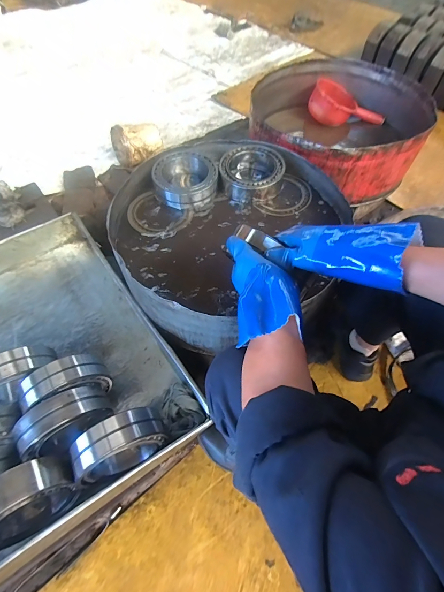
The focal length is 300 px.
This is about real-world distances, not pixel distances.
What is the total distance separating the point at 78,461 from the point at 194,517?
33.0 centimetres

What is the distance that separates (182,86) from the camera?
170.5 cm

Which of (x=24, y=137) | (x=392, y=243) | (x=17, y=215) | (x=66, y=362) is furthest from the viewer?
(x=24, y=137)

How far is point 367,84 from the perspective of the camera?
1061 mm

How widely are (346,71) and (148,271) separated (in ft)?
3.293

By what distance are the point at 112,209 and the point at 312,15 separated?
229.3 cm

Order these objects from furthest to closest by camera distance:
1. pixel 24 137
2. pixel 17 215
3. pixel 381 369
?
pixel 24 137
pixel 17 215
pixel 381 369

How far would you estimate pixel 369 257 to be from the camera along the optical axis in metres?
0.375

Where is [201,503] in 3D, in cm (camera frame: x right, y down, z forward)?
(-4.8, 48.4, 70.8)

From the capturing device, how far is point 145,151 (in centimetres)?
125.8

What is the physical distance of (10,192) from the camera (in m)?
1.036

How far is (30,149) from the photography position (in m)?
1.441

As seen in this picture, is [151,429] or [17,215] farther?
[17,215]

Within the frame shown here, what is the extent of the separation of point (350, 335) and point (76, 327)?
2.384ft

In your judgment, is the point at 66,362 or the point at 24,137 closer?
the point at 66,362

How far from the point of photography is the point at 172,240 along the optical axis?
2.364 feet

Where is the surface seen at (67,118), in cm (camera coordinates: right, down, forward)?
(-78.4, -90.0, 153.7)

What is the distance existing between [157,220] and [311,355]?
0.556 m

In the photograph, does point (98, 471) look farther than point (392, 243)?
Yes

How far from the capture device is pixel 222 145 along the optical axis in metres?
0.851

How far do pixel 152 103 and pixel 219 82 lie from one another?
454 mm

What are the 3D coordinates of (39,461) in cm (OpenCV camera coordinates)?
(-32.3, 29.2, 53.6)

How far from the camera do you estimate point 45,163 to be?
1408 mm
